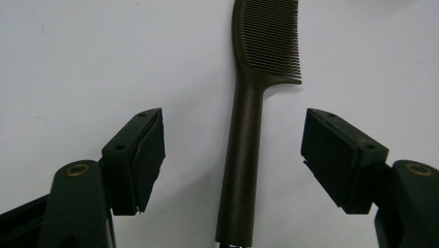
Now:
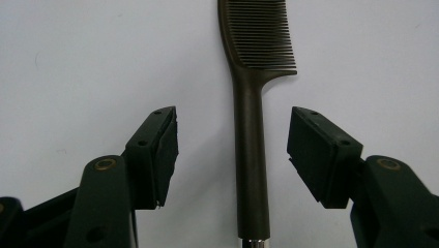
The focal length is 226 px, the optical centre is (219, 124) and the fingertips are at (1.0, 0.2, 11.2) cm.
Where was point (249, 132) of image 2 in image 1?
[245, 130]
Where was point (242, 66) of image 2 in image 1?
[248, 65]
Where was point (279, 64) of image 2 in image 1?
[284, 71]
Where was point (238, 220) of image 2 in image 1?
[218, 223]
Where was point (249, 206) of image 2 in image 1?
[233, 205]
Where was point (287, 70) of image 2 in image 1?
[292, 79]
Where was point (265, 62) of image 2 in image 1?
[271, 66]
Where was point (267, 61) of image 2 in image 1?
[273, 66]
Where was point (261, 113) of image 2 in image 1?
[261, 113]
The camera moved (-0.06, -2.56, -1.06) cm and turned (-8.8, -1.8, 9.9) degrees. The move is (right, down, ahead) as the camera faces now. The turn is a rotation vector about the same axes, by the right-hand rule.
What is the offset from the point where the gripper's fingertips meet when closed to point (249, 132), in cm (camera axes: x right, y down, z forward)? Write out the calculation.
Match in image 1: (245, 130)
Lens distortion: small
Corrected for the turn = (245, 130) rotated by (8.8, 1.8, -9.9) degrees = (250, 90)
Shift in y = 90 − 132 = -42 px
Pixels from centre = 90 − 124 = -34 px
Depth = (focal length × move down − pixels from centre × move ahead) ÷ shift = (226 × (-2.56) − (-34) × (-1.06)) ÷ (-42) = (-578.56 − 36.04) ÷ (-42) = -614.6 ÷ (-42) = 14.6 cm
Right of the camera = (x − centre x) × depth ÷ focal length = (249 − 219) × 14.6 ÷ 226 = 1.9 cm
Down from the camera = (y − centre y) × depth ÷ focal length = (132 − 124) × 14.6 ÷ 226 = 0.5 cm
Offset = (right, down, depth) − fingertips = (1.9, 0.5, 14.6) − (1.0, 0.2, 11.2) = (0.9, 0.3, 3.4) cm
If I closed now, would that point be between the fingertips? no
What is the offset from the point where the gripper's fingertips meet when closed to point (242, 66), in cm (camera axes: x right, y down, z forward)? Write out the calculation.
Match in image 1: (248, 65)
Lens distortion: small
Corrected for the turn = (248, 65) rotated by (8.8, 1.8, -9.9) degrees = (243, 21)
Shift in y = 21 − 66 = -45 px
Pixels from centre = 21 − 124 = -103 px
Depth = (focal length × move down − pixels from centre × move ahead) ÷ shift = (226 × (-2.56) − (-103) × (-1.06)) ÷ (-45) = (-578.56 − 109.18) ÷ (-45) = -687.74 ÷ (-45) = 15.3 cm
Right of the camera = (x − centre x) × depth ÷ focal length = (242 − 219) × 15.3 ÷ 226 = 1.6 cm
Down from the camera = (y − centre y) × depth ÷ focal length = (66 − 124) × 15.3 ÷ 226 = -3.9 cm
Offset = (right, down, depth) − fingertips = (1.6, -3.9, 15.3) − (1.0, 0.2, 11.2) = (0.6, -4.1, 4.1) cm
If I closed now, would that point be between the fingertips? no
